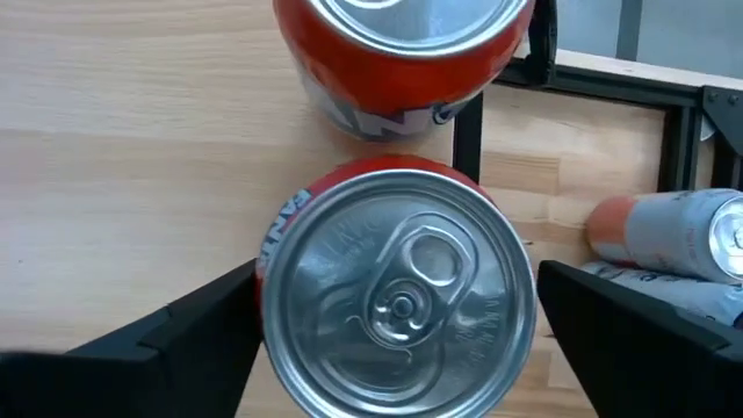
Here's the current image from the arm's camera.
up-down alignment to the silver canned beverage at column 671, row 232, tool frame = down: 5.0 centimeters
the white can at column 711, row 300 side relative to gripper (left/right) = right
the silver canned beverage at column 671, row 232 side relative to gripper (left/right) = right
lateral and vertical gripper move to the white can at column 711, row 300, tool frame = right: 18.3 centimeters, down: 7.0 centimeters
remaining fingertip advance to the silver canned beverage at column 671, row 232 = 13.9 centimeters
